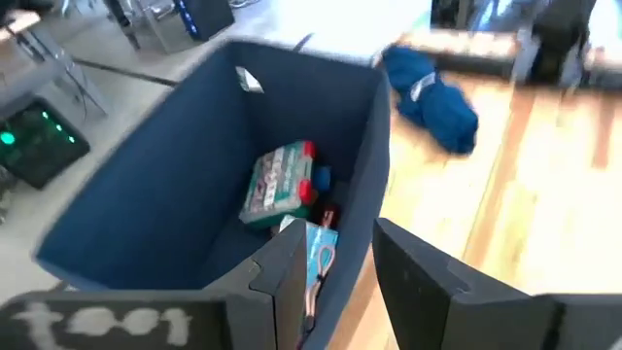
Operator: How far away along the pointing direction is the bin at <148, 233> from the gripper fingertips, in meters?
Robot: 0.277
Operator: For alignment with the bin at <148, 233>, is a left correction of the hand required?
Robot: Yes
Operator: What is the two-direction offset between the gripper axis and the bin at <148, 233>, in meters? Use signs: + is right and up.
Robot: (-0.236, -0.161)
